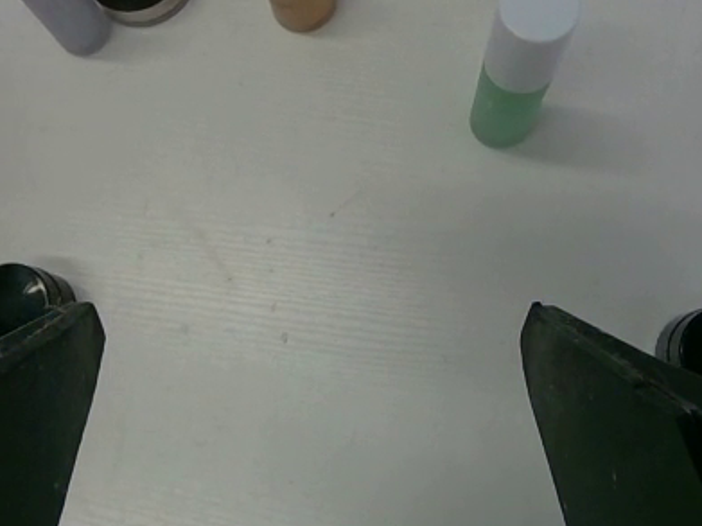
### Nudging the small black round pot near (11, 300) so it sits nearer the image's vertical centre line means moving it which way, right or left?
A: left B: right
B

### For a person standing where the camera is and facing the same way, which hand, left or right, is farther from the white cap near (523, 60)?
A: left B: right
A

